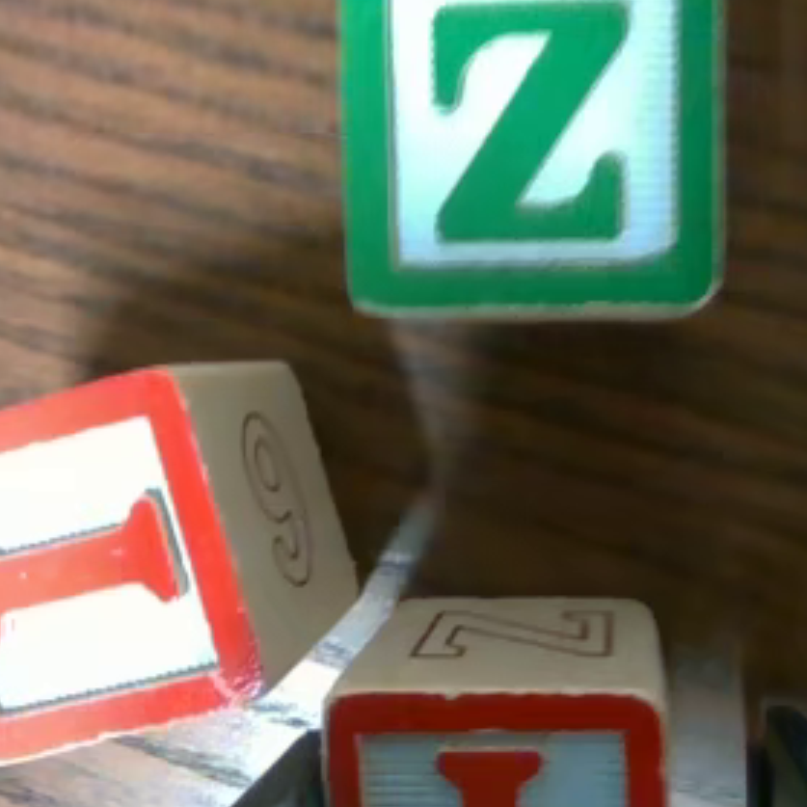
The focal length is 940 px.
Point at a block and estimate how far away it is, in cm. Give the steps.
Pixel: (111, 516)
Edge pixels: (71, 392), (169, 721)
Size in the image = √((169 - 71)² + (721 - 392)²) = 343 px
Actual size ≈ 3.0 cm
Depth = focal length · actual size / size in the image = 940 · 3.0 / 343 = 8.2 cm
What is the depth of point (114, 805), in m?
0.116
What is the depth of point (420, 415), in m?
0.107
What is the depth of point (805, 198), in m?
0.101
